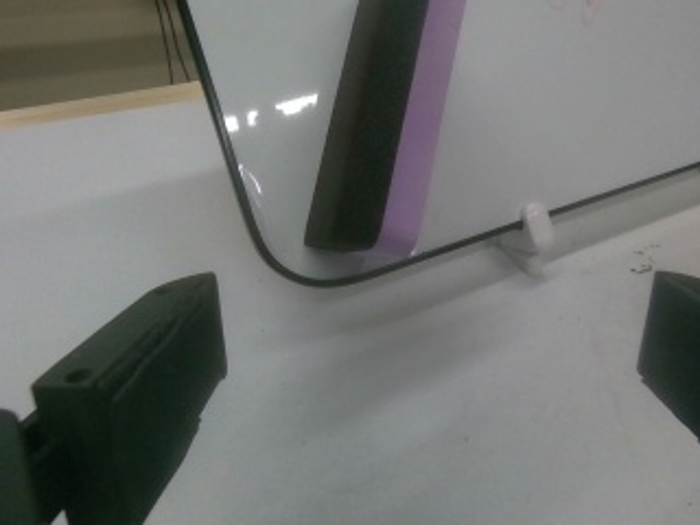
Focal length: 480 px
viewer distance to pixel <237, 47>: 183 mm.
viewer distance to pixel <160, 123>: 354 mm.
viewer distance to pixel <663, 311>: 83 mm.
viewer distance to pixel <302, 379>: 191 mm.
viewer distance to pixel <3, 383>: 198 mm.
